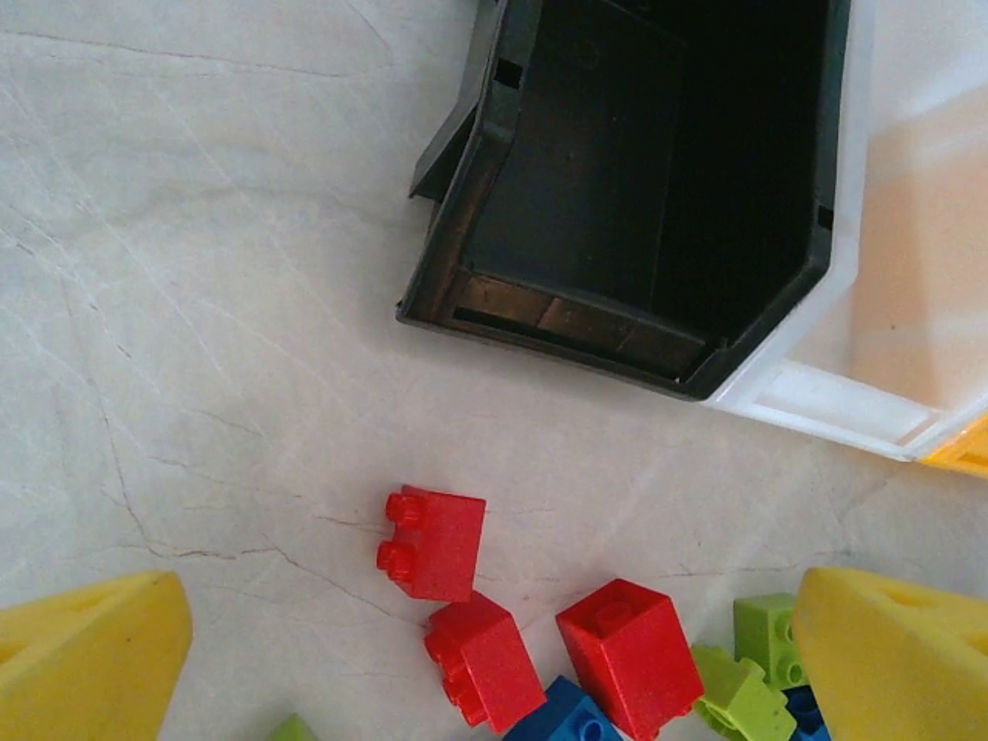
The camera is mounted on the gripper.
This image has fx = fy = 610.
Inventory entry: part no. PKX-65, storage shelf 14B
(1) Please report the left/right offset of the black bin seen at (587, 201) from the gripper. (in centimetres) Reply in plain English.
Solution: The left/right displacement of the black bin seen at (587, 201) relative to the tool tip is 4 cm right.
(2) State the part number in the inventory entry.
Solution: The part number is PKX-65.
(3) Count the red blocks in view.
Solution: There are three red blocks.
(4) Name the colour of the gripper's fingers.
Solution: The gripper's fingers are yellow.
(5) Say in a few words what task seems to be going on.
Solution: Sorting toy blocks into bins
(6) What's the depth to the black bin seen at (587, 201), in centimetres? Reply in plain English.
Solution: By my estimate, the black bin seen at (587, 201) is 25 cm from the camera.
